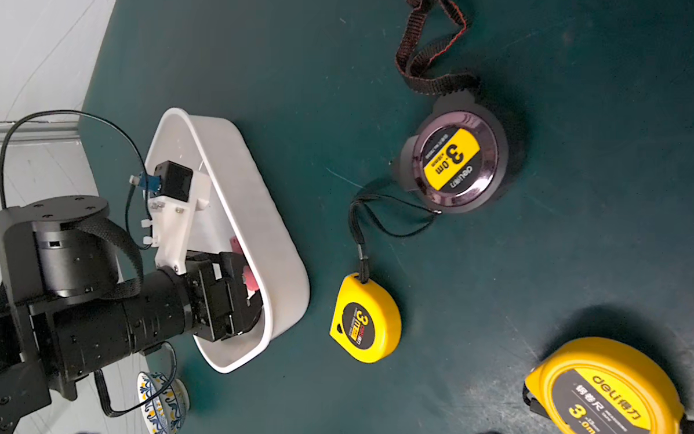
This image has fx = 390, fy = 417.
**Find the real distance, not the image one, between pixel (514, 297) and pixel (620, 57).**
roughly 128mm

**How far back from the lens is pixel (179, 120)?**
Roughly 383mm.

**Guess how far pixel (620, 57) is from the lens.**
Roughly 216mm from the viewpoint.

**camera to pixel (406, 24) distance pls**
282mm, roughly.

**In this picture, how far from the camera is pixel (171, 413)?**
I'd say 556mm.

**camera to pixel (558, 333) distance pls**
Its depth is about 248mm.

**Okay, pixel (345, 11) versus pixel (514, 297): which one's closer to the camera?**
The closer one is pixel (514, 297).

